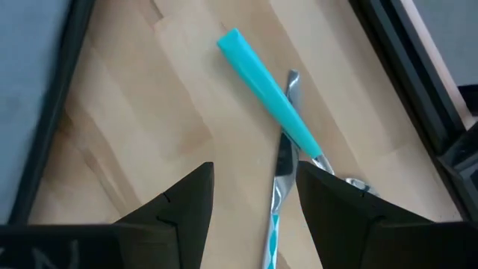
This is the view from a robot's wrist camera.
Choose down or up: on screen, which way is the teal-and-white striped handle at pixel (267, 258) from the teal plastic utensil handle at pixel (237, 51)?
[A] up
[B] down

[B] down

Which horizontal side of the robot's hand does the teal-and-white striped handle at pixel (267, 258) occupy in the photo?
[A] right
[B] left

[A] right

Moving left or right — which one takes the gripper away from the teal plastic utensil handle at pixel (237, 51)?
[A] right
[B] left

[A] right

